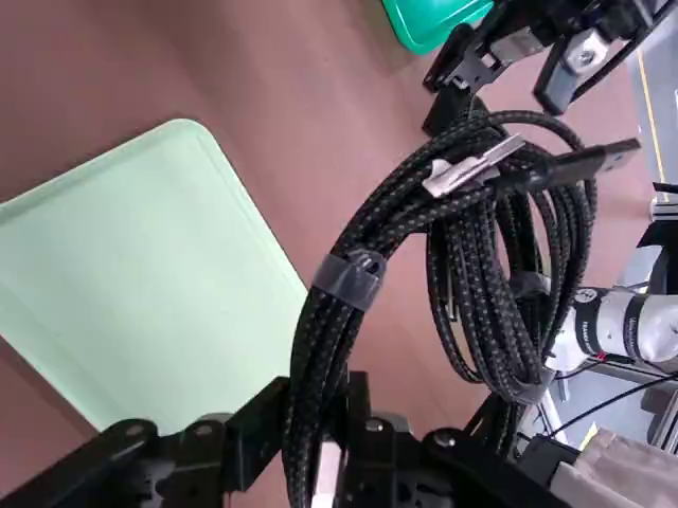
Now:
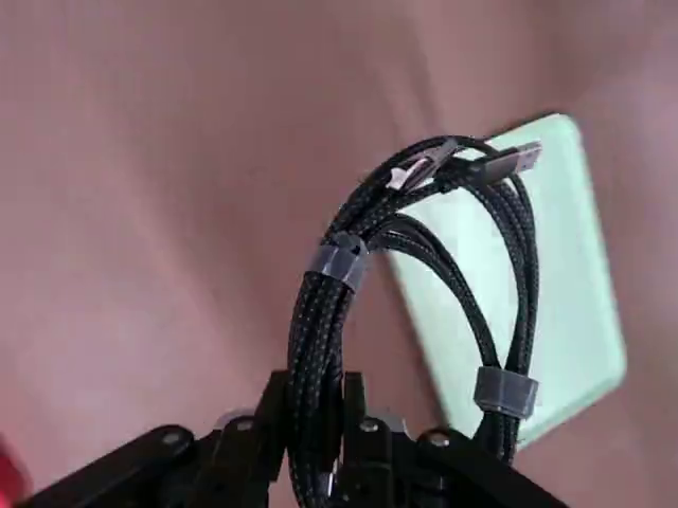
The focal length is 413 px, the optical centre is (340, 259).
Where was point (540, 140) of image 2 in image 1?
[166, 149]
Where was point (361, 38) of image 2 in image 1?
out of view
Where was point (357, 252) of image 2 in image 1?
moved
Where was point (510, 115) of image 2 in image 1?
[115, 130]
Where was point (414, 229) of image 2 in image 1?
moved
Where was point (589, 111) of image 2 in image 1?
[221, 110]
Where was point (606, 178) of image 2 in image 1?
[264, 174]
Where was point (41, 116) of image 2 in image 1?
out of view
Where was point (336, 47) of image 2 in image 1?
out of view
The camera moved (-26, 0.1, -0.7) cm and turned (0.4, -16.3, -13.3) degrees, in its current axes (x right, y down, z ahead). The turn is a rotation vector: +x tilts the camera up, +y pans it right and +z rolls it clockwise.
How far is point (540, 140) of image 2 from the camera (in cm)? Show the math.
In image 1: (166, 149)
Lens distortion: small
With the camera's turn undone = (166, 149) rotated by (-0.4, 16.3, 13.3) degrees = (319, 137)
Shift in x = 319 − 540 = -221 px
Pixels from centre = 319 − 340 = -21 px
Depth = (focal length × move right − pixels from centre × move ahead) ÷ shift = (413 × (-26) − (-21) × (-0.7)) ÷ (-221) = (-10738 − 14.7) ÷ (-221) = -10752.7 ÷ (-221) = 48.7 cm
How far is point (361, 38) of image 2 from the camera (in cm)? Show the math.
In image 1: out of view, so can't triangulate
Depth ≈ 40.0 cm
